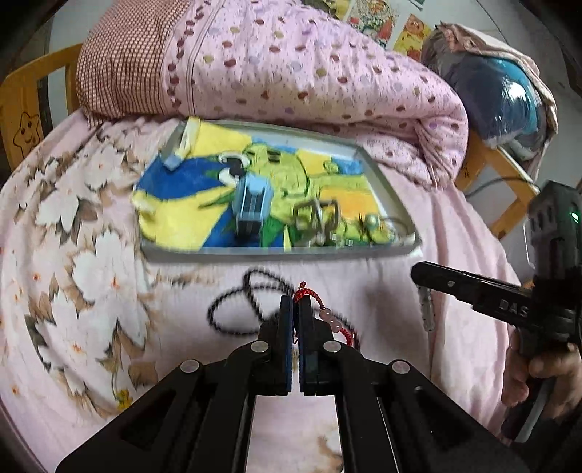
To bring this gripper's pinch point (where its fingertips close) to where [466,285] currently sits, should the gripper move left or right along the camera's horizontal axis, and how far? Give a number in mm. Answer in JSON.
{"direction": "right", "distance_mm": 118}

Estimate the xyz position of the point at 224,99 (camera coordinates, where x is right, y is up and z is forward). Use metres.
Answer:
(-0.121, 0.258, 0.323)

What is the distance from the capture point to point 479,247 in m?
0.360

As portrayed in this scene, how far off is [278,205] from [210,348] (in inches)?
7.49

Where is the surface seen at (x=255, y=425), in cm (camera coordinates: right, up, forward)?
(-2.9, -14.2, 13.2)

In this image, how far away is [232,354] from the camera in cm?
7.3

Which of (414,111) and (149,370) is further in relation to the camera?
(414,111)

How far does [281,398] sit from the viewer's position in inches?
6.05

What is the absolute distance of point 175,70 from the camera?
0.810 feet

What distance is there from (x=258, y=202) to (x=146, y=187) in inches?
4.79

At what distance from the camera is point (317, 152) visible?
15.63 inches

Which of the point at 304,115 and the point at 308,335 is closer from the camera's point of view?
the point at 308,335

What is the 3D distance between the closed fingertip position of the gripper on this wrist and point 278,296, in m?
0.083

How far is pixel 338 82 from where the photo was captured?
0.978ft

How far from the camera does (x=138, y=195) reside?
17.4cm

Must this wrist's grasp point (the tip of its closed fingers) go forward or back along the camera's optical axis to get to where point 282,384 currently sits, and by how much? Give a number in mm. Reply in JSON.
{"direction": "back", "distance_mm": 65}

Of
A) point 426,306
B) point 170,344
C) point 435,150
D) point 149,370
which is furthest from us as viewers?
point 435,150

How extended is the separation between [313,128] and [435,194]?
0.322 meters

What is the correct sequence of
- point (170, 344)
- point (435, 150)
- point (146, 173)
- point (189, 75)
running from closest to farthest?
point (170, 344), point (146, 173), point (189, 75), point (435, 150)

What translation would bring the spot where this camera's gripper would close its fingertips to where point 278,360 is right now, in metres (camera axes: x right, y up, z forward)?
(-0.005, -0.008, -0.055)

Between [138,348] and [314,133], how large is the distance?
0.416m

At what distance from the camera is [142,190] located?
7.14 inches

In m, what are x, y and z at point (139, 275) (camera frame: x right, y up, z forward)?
(-0.145, -0.029, 0.175)

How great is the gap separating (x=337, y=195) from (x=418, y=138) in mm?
322

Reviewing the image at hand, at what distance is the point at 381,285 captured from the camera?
10.08 inches

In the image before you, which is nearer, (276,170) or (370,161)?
(276,170)

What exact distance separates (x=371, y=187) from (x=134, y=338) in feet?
1.355
